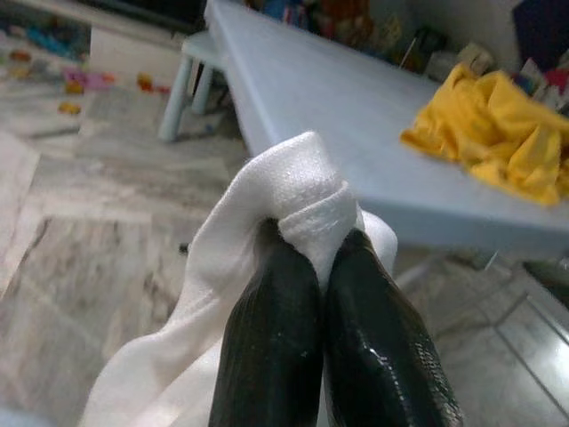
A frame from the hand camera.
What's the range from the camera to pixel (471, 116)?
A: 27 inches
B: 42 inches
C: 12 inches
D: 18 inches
D: 18 inches

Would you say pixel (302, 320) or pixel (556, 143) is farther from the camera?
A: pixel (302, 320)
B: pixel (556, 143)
B: pixel (556, 143)

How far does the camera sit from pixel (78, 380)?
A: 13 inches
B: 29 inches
B: 29 inches

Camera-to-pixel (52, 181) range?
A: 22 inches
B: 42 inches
B: 42 inches

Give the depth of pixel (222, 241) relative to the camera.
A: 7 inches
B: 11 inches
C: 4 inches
C: 4 inches

